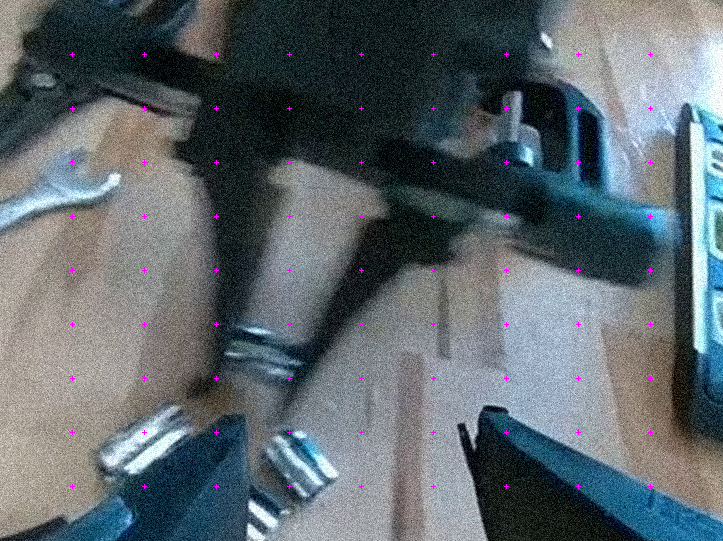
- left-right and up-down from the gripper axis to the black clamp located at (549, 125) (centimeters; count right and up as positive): (+11, +4)
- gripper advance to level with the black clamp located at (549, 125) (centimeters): 22
